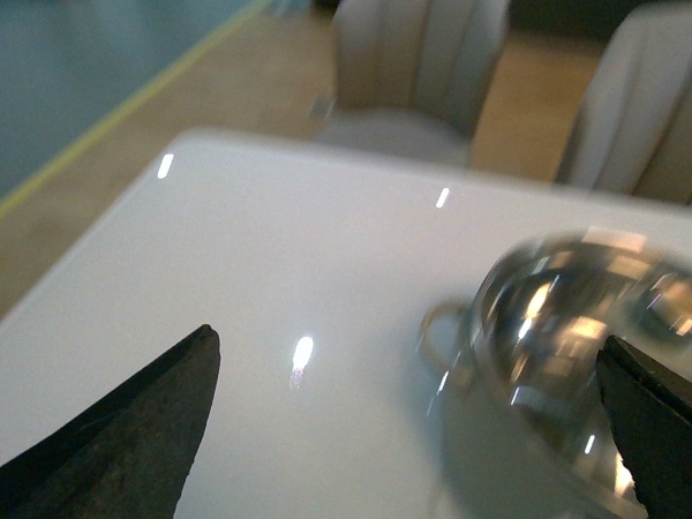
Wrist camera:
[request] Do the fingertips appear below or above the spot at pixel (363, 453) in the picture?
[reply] The fingertips appear above the spot at pixel (363, 453) in the picture.
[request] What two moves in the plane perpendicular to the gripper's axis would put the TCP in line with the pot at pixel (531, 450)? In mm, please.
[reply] It's 93 millimetres to the right and 176 millimetres down in the gripper's frame.
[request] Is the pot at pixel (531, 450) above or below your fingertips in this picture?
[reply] The pot at pixel (531, 450) appears below the fingertips in the picture.
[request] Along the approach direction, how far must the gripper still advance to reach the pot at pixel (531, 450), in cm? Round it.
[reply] Approximately 10 centimetres.
